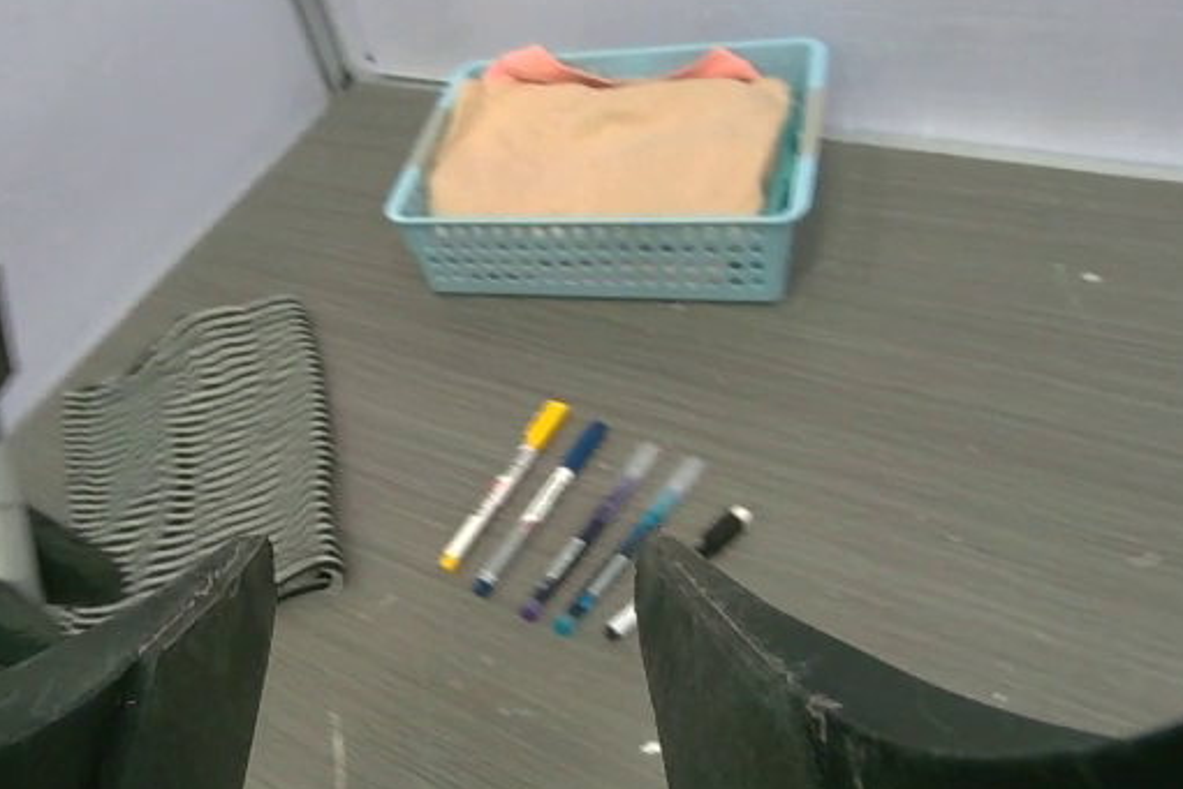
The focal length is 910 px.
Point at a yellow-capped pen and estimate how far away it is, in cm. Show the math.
Location: (552, 417)
Edge pixels: (446, 570), (560, 403)
Span in the image = √((560 - 446)² + (570 - 403)²) = 202 px
Actual span ≈ 13.8 cm
Distance from the camera = focal length × actual span / span in the image = 910 × 13.8 / 202 = 62.2 cm
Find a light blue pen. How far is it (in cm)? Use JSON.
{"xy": [691, 466], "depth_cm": 56.8}
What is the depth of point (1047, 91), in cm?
64.3
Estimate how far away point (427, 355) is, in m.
0.690
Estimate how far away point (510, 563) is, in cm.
56.0
